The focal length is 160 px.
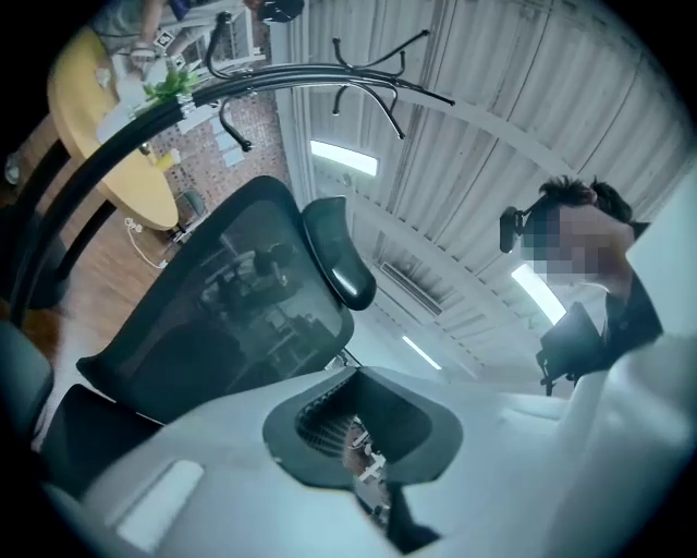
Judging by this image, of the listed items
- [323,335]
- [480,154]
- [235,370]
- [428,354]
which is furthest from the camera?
[428,354]

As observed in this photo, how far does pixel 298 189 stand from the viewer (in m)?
2.82

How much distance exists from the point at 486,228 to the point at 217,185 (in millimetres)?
3534

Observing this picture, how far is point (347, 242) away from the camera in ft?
1.48

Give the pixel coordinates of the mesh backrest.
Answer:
[219,317]

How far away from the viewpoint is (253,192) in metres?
0.24

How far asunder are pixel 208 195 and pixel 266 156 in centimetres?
106.8

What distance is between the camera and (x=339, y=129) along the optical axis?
5.810 ft

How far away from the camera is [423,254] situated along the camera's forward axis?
2185mm

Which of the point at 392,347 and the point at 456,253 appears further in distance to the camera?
the point at 392,347

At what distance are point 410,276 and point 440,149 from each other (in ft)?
6.79

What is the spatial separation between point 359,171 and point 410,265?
1718 millimetres

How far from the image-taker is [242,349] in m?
0.27

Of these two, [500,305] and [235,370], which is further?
[500,305]

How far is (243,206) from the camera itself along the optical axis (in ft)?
0.76

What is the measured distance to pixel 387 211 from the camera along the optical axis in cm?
238.1

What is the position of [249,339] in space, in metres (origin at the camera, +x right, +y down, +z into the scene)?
(-0.200, 0.113, 0.280)

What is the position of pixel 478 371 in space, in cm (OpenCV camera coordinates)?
(260.1, 185.5, 264.7)
